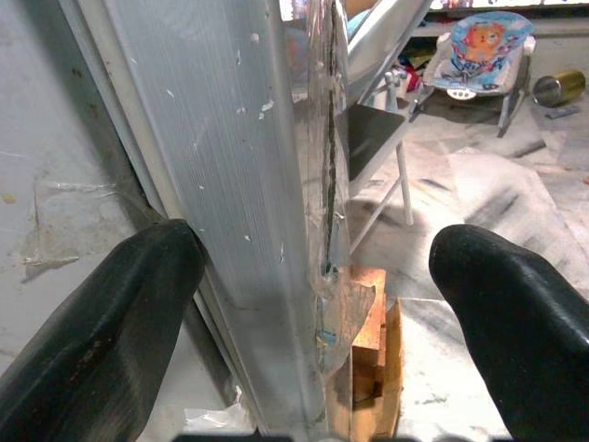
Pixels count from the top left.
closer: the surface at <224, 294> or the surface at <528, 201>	The surface at <224, 294>
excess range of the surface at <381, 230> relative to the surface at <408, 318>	7.2 inches
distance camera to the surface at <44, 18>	2.7 inches
